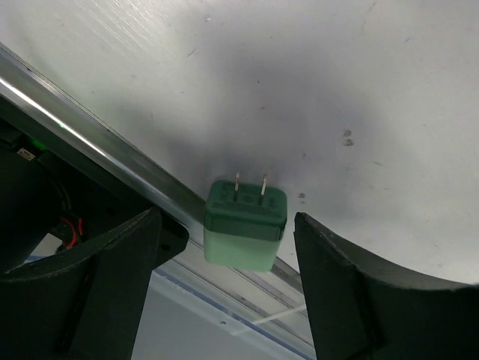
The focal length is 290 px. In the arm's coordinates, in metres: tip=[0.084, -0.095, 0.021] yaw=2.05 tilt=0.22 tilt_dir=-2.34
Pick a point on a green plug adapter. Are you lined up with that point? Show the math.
Green plug adapter: at (245, 225)
Spot straight below the gripper: (226, 216)
Error right in the image ≈ 0.010 m
Error up in the image ≈ 0.002 m
Image right, in the arm's axes = (cos(yaw), sin(yaw)) = (cos(2.05), sin(2.05)) = (-0.461, 0.887)
Image up, in the arm's axes = (-sin(yaw), cos(yaw)) = (-0.887, -0.461)
Move = error right · image right + error up · image up = 0.010 · (-0.461, 0.887) + 0.002 · (-0.887, -0.461) = (-0.006, 0.008) m
New position = tip + move = (0.084, -0.095) + (-0.006, 0.008) = (0.078, -0.087) m
Distance to move = √((-0.006)² + 0.008²) = 0.010 m
Lined up (within 0.02 m)? 0.010 < 0.02, so yes
